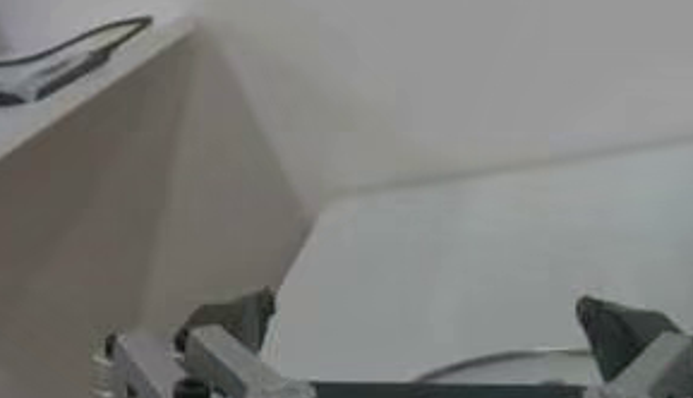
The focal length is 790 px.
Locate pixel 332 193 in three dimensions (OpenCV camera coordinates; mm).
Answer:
(-13, -7, 777)

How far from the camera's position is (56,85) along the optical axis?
56.2 cm

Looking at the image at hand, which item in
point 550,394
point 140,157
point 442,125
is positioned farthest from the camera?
point 140,157

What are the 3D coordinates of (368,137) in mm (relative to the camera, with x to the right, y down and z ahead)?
(21, -58, 743)

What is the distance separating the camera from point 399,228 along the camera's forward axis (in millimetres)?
676

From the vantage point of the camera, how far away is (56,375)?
0.97 meters

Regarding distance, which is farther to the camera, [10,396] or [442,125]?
[10,396]

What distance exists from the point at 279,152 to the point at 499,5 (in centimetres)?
25.7

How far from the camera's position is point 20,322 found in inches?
37.55

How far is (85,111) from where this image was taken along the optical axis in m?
0.81

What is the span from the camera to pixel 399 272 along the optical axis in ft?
2.02

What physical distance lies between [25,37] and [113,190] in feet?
0.58

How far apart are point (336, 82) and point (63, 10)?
28.3cm

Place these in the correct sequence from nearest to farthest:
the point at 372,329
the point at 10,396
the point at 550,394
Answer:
1. the point at 550,394
2. the point at 372,329
3. the point at 10,396

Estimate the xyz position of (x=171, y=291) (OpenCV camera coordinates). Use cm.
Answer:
(-18.7, 9.7, 87.9)

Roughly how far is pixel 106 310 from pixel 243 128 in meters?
0.29

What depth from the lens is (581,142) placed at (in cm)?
68.8

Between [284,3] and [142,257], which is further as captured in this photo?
[142,257]

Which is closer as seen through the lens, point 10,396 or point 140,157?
point 140,157

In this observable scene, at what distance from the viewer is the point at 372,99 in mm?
726

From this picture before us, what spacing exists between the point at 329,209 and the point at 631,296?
32.5cm

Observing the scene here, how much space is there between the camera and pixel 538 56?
0.67m

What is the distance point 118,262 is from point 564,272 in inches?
20.43
